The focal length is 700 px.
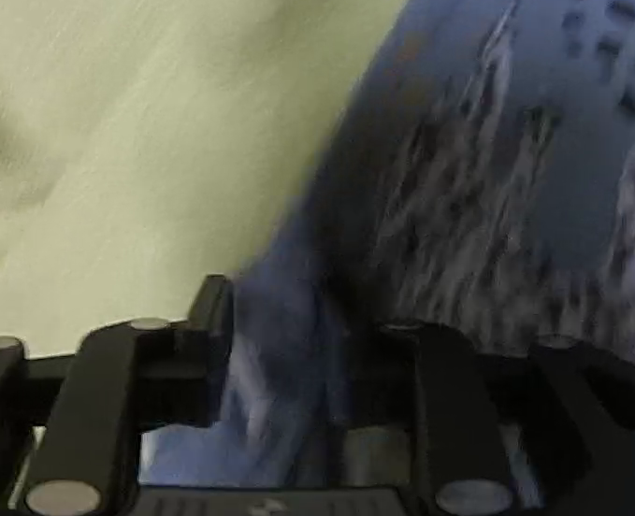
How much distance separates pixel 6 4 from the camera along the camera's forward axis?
0.213m

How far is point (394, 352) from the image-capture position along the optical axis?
0.106m

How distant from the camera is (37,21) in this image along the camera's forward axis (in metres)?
0.210

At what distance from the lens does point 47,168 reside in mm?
227

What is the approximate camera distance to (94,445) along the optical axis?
0.242ft

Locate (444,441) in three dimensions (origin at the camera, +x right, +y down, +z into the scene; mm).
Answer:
(14, 21, 77)

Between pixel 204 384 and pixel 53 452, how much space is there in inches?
1.39

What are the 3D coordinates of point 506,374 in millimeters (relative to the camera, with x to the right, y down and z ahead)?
(27, 17, 96)

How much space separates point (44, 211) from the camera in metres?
0.231

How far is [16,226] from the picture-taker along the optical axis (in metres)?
0.233

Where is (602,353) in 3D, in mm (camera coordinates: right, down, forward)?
(41, 15, 96)

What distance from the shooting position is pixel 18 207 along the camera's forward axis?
0.759ft

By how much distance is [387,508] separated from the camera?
0.220ft
